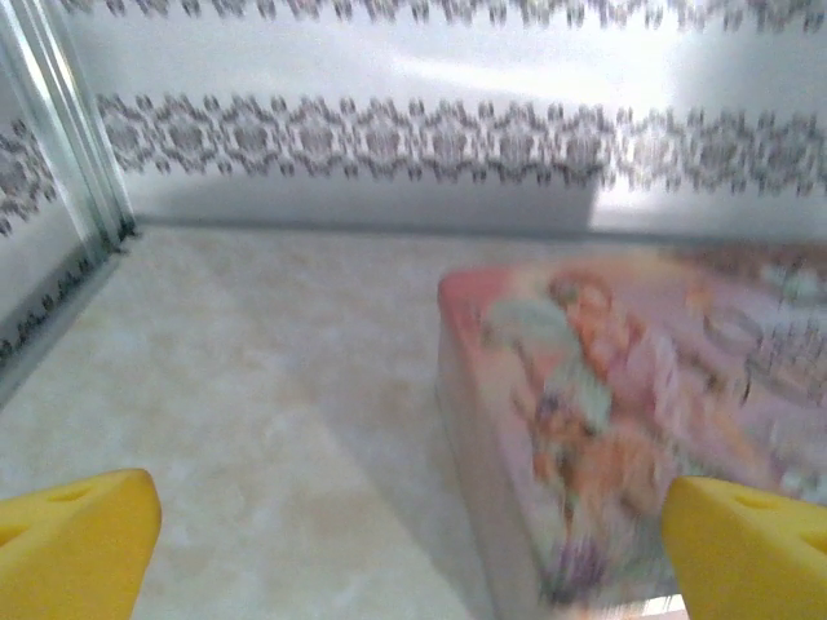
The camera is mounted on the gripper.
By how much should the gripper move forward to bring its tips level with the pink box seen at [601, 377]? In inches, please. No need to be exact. 5 in.
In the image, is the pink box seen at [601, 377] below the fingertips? No.
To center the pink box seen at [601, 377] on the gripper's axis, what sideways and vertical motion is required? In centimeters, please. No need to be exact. Right 8 cm, down 5 cm.
